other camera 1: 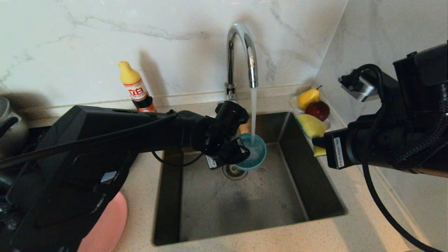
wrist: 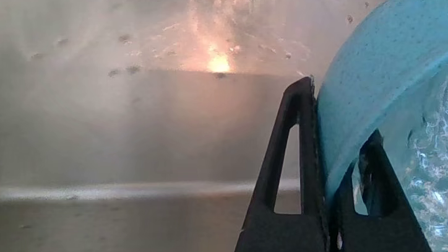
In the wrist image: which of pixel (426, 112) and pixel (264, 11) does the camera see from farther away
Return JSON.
{"result": "pixel (264, 11)"}

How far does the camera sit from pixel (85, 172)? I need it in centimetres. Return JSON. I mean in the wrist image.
{"result_cm": 35.8}

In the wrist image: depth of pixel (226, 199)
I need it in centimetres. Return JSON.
{"result_cm": 38.6}

